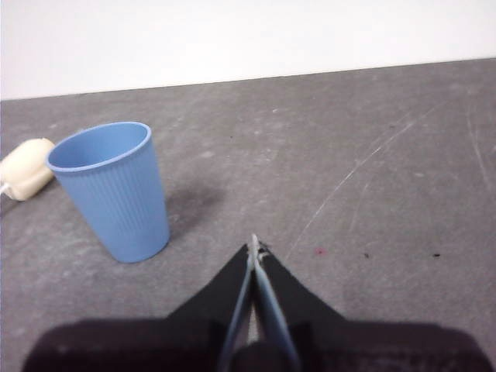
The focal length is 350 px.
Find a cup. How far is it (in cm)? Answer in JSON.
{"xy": [104, 164], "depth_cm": 25.0}
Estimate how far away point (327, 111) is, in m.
0.54
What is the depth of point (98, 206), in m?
0.27
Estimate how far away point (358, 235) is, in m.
0.31
